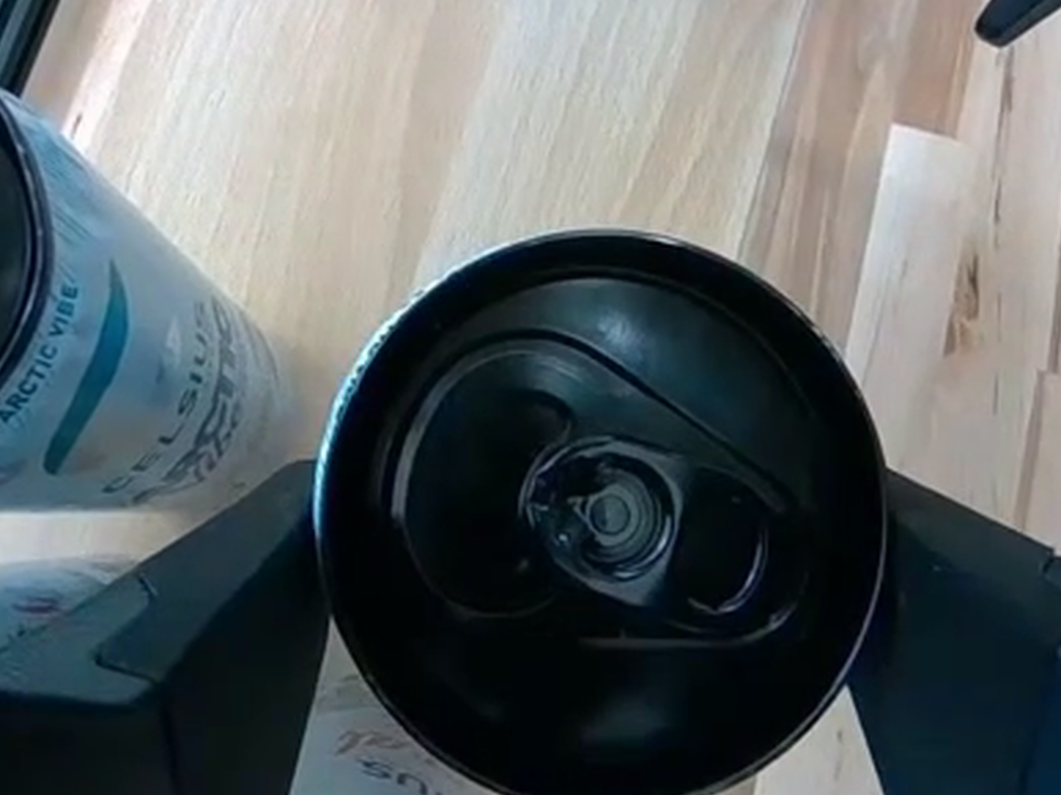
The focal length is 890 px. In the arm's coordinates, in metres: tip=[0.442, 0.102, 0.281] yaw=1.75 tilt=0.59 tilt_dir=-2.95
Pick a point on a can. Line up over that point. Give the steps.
Can: pixel (599, 467)
Spot straight below the gripper: (556, 505)
Error right in the image ≈ 0.003 m
Error up in the image ≈ 0.003 m
Image right, in the arm's axes = (cos(yaw), sin(yaw)) = (cos(1.75), sin(1.75)) = (-0.178, 0.984)
Image up, in the arm's axes = (-sin(yaw), cos(yaw)) = (-0.984, -0.178)
Move = error right * image right + error up * image up = 0.003 * (-0.178, 0.984) + 0.003 * (-0.984, -0.178) = (-0.003, 0.002) m
New position = tip + move = (0.442, 0.102) + (-0.003, 0.002) = (0.439, 0.104) m
Length of the move = sqrt((-0.003)^2 + 0.002^2) = 0.004 m
Lined up already (within 0.02 m)? 0.004 < 0.02, so yes
